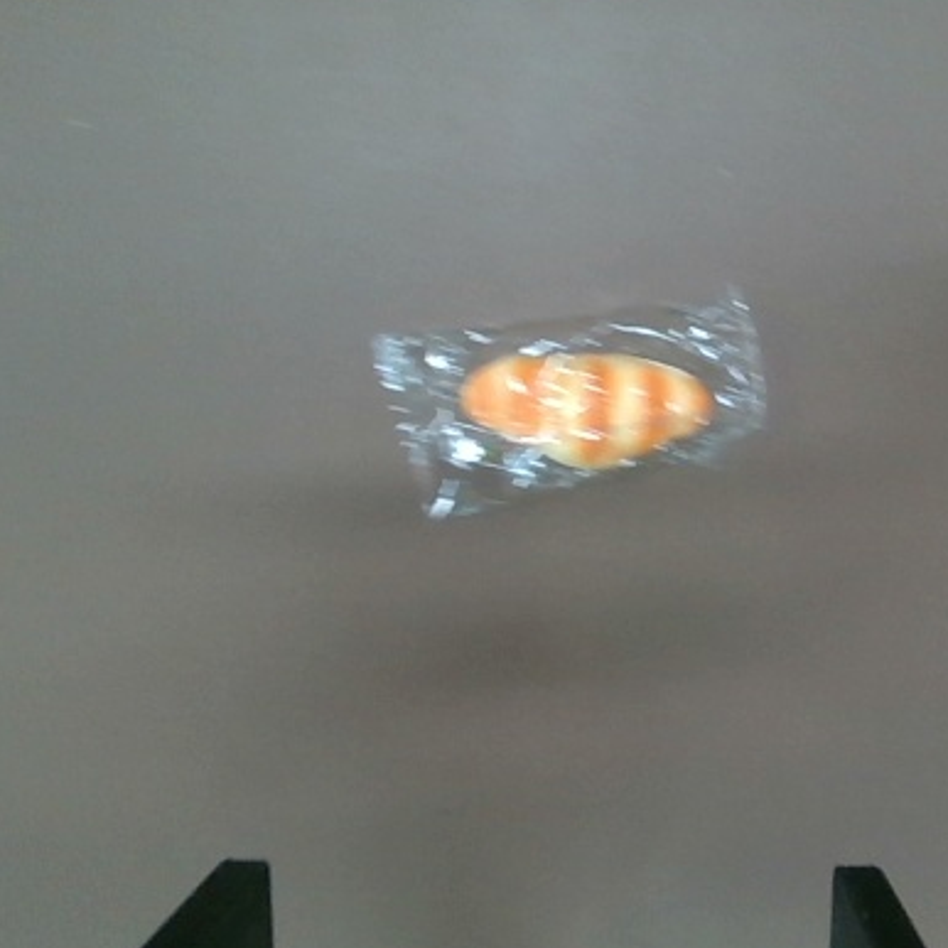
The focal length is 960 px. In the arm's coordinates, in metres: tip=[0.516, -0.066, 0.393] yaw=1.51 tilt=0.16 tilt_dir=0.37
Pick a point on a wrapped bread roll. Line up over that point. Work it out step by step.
Wrapped bread roll: pixel (575, 404)
Spot straight below the gripper: (544, 425)
Error right in the image: about 0.016 m
Error up in the image: about 0.012 m
Image right, in the arm's axes = (cos(yaw), sin(yaw)) = (cos(1.51), sin(1.51)) = (0.061, 0.998)
Image up, in the arm's axes = (-sin(yaw), cos(yaw)) = (-0.998, 0.061)
Move = error right * image right + error up * image up = 0.016 * (0.061, 0.998) + 0.012 * (-0.998, 0.061) = (-0.011, 0.017) m
New position = tip + move = (0.516, -0.066) + (-0.011, 0.017) = (0.505, -0.049) m
Distance to move = sqrt((-0.011)^2 + 0.017^2) = 0.02025 m
Lined up before moving (within 0.02 m)? 0.02025 >= 0.02, so no
